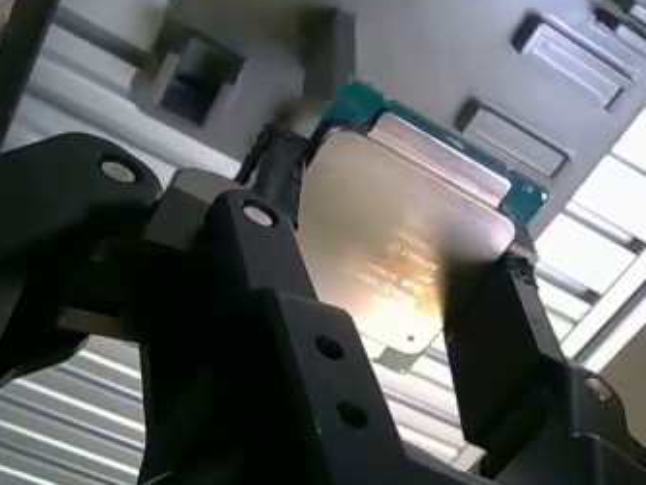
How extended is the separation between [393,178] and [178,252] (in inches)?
1.97

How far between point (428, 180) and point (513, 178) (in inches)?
0.64

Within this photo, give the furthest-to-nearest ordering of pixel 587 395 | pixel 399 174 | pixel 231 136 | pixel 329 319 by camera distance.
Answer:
pixel 231 136 > pixel 399 174 > pixel 587 395 > pixel 329 319

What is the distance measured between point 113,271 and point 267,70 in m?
0.275

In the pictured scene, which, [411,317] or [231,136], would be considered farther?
[231,136]

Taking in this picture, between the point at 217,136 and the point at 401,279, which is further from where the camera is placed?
the point at 217,136

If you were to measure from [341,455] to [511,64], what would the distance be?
1.034 ft

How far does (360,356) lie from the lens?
8.7 cm

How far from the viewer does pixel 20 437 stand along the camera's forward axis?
49.3 cm

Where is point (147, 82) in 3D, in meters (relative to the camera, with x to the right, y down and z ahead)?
(-0.082, -0.076, 0.367)

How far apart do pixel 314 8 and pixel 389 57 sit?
0.041 metres

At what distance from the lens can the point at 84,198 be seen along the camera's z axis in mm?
98

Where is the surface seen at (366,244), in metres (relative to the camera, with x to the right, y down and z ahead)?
(0.008, 0.000, 0.144)

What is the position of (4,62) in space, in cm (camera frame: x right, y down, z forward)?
(-14.1, -8.0, 34.7)

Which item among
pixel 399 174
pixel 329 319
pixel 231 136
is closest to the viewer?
pixel 329 319

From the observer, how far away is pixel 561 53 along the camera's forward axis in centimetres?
34.3

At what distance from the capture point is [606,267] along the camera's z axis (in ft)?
1.385

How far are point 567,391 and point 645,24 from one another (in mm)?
261

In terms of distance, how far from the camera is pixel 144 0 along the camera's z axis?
13.83 inches

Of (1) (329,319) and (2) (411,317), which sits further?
(2) (411,317)

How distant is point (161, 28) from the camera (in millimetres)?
353

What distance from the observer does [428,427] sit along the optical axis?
48.7 centimetres

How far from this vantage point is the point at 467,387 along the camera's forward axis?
0.451 ft
